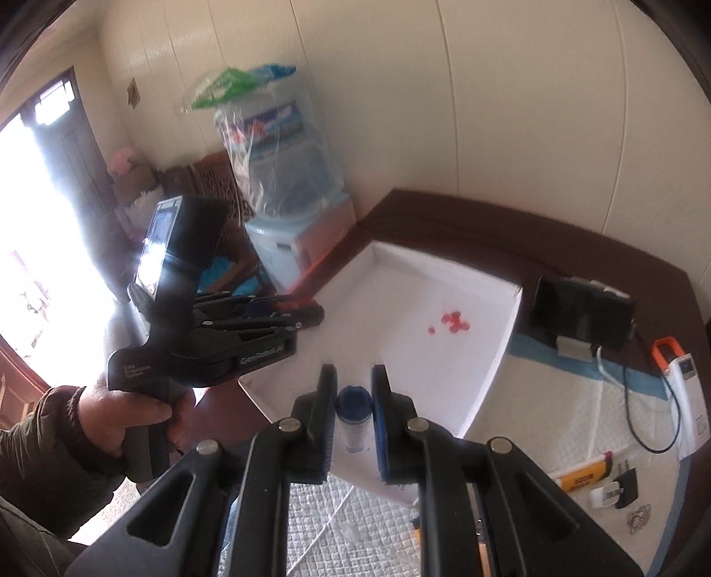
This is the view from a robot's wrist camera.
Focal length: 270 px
the blue cap near (353, 400) depth from viewpoint (metres): 0.106
the blue cap near (353, 400) / the spot at (350, 310) distance (metres): 0.298
farthest of the spot at (504, 492) and the spot at (444, 148): spot at (444, 148)
the spot at (535, 315) distance from viewpoint (metres): 0.293
the spot at (540, 100)/the spot at (171, 405) farther from lens: spot at (540, 100)
deeper of the spot at (350, 310) and the spot at (268, 147): spot at (268, 147)
the spot at (540, 100)–the spot at (504, 492) distance (metres): 0.624
